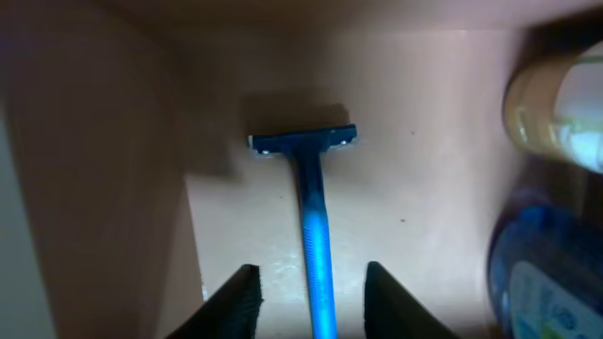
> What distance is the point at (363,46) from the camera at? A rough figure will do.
12 cm.
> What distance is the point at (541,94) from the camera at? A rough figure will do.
11 cm.
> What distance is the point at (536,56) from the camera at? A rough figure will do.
13 cm.
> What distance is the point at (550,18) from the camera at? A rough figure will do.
12 cm.
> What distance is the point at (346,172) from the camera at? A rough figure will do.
13 cm.
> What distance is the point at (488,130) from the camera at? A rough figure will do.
14 cm.
